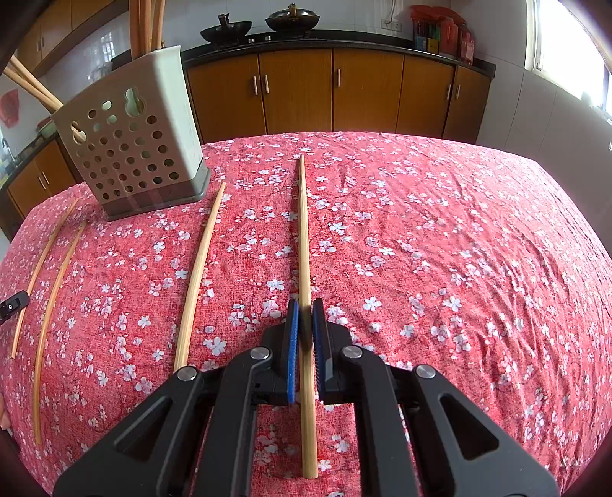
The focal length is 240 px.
The picture puts point (433, 337) at a depth of 11.4 cm.
Judging by eye, point (142, 398) is 9.0 cm from the camera.
From point (434, 338) to point (143, 346) it is 17.5 cm.
Comparing how far point (327, 122) and point (434, 338) are from the camera, the nearer is point (434, 338).
From the viewpoint of this photo, point (281, 251) is 15.9 cm away.
Judging by eye, point (143, 346) is 11.2 cm from the camera.
